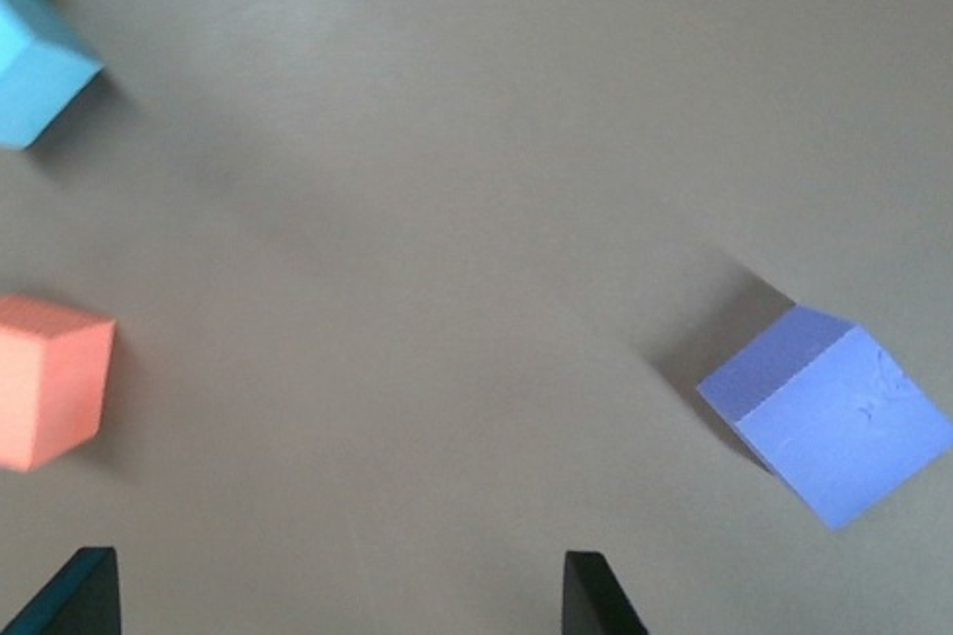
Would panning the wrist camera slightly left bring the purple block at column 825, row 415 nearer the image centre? no
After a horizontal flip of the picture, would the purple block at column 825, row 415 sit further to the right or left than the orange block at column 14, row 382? left
